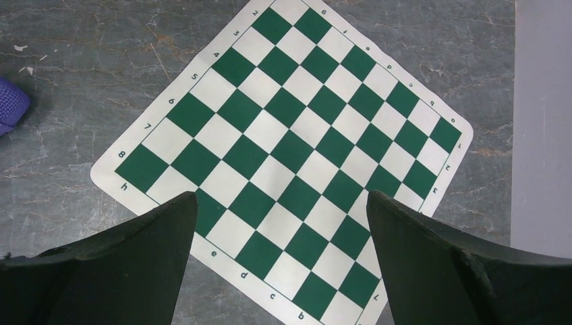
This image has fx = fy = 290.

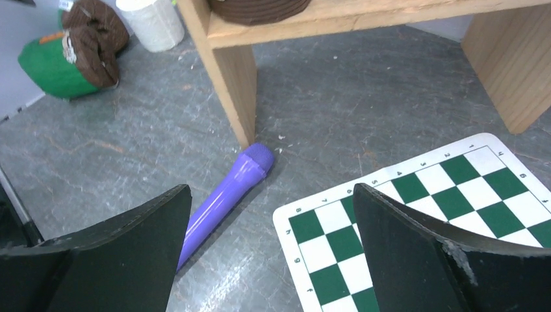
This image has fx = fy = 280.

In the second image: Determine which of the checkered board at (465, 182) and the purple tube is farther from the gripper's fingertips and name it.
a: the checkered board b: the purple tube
a
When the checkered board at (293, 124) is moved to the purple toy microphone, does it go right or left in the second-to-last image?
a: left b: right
a
